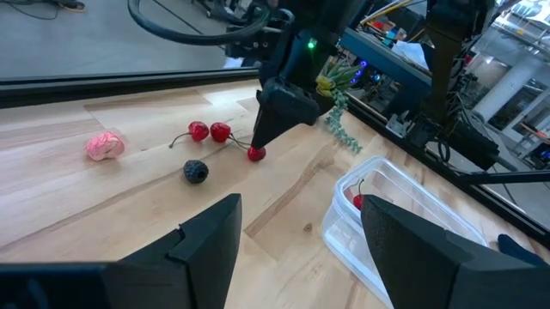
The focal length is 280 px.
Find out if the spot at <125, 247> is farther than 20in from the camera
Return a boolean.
false
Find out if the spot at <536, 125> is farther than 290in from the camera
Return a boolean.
false
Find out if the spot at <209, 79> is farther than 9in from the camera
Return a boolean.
true
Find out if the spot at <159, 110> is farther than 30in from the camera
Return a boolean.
false
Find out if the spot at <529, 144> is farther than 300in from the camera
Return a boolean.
false
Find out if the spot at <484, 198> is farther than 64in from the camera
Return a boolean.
false
